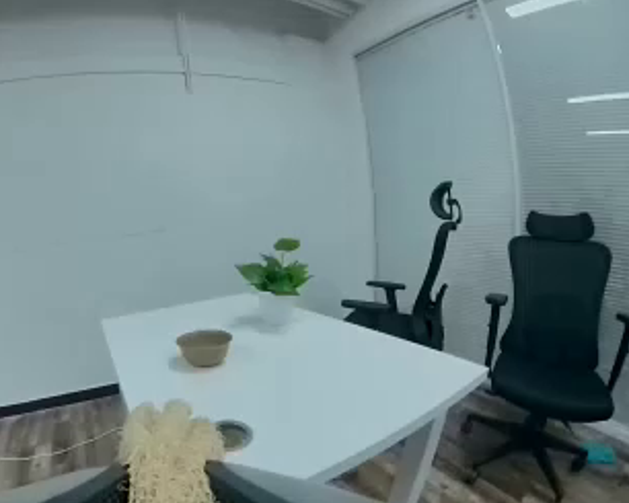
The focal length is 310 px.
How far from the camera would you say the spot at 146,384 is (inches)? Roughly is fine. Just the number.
18
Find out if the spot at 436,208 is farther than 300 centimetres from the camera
No
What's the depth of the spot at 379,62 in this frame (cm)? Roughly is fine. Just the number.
247
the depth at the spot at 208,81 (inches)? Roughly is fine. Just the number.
81
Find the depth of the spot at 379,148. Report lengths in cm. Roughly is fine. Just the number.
261
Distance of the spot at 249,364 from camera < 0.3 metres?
No
